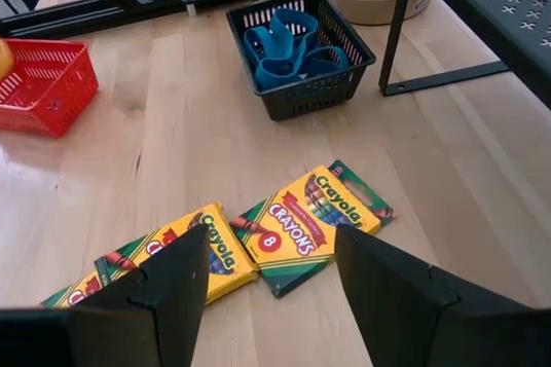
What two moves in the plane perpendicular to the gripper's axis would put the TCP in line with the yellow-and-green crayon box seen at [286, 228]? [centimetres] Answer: Right: 2.1 cm and down: 7.1 cm.
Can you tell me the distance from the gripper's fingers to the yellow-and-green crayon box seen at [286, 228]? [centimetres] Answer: 15.7 cm.
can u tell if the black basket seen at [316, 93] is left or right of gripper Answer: Right.
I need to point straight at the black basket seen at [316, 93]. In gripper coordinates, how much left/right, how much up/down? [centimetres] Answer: Right: 5.6 cm and up: 2.4 cm.
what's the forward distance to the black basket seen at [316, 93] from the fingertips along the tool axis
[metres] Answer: 0.229 m.
